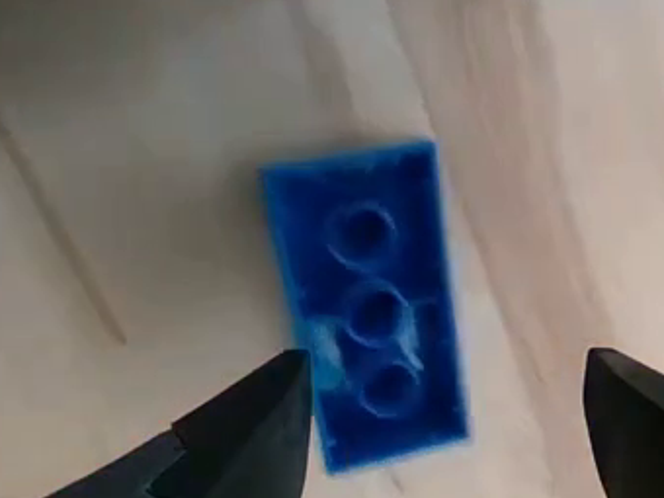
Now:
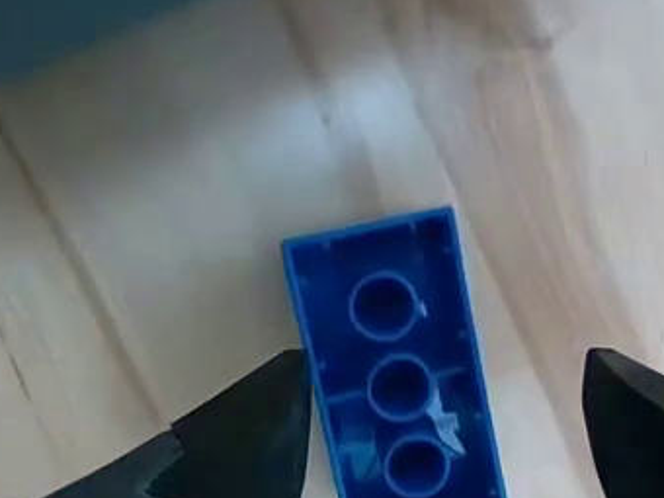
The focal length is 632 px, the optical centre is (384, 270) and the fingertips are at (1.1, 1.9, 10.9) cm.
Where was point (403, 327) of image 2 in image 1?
[381, 258]
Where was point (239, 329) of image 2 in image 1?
[207, 246]
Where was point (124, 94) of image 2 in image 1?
out of view
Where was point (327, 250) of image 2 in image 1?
[308, 181]
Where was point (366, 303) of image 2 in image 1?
[345, 234]
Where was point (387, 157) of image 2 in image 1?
[363, 76]
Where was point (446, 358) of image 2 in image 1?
[420, 288]
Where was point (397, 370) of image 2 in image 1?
[374, 299]
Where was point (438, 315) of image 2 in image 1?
[414, 247]
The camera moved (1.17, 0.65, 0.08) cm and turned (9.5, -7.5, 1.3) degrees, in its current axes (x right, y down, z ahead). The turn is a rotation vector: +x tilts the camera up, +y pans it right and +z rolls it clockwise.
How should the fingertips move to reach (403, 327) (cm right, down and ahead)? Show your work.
Same point in image 1: (381, 258)
Lens distortion: small
Without the rotation = (381, 258) rotated by (-9.5, 7.5, -1.3) degrees = (466, 363)
Shift in x = 466 - 403 = 63 px
Pixels from centre = 466 - 384 = 82 px
Depth = (focal length · move right - pixels from centre · move ahead) / shift = (632 · 1.17 - 82 · 0.08) / 63 = (739.44 - 6.56) / 63 = 732.88 / 63 = 11.6 cm
Right of the camera = (x - centre x) · depth / focal length = (403 - 384) · 11.6 / 632 = 0.3 cm
Down from the camera = (y - centre y) · depth / focal length = (327 - 270) · 11.6 / 632 = 1.0 cm
Offset = (right, down, depth) - fingertips = (0.3, 1.0, 11.6) - (1.1, 1.9, 10.9) = (-0.8, -0.9, 0.7) cm
Is that point where the fingertips would close? maybe
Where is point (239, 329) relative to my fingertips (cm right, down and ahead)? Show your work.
Same point in image 1: (207, 246)
Lens distortion: small
Without the rotation = (207, 246) rotated by (-9.5, 7.5, -1.3) degrees = (293, 354)
Shift in x = 293 - 239 = 54 px
Pixels from centre = 293 - 384 = -91 px
Depth = (focal length · move right - pixels from centre · move ahead) / shift = (632 · 1.17 - (-91) · 0.08) / 54 = (739.44 - (-7.28)) / 54 = 746.72 / 54 = 13.8 cm
Right of the camera = (x - centre x) · depth / focal length = (239 - 384) · 13.8 / 632 = -3.2 cm
Down from the camera = (y - centre y) · depth / focal length = (329 - 270) · 13.8 / 632 = 1.3 cm
Offset = (right, down, depth) - fingertips = (-3.2, 1.3, 13.8) - (1.1, 1.9, 10.9) = (-4.3, -0.6, 2.9) cm
Is that point where the fingertips would close? no
